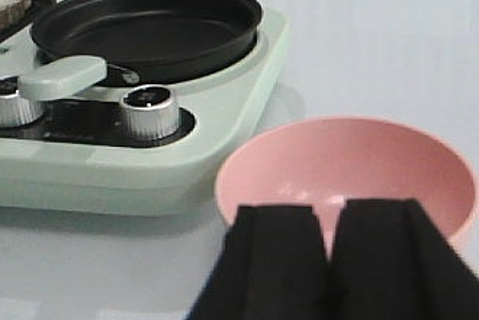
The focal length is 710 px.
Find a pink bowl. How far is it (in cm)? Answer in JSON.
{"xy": [321, 162], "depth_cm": 41.3}
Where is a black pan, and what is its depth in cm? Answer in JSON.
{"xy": [157, 31], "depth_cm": 55.8}
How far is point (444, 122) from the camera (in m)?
0.535
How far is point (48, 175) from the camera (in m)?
0.388
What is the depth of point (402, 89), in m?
0.586
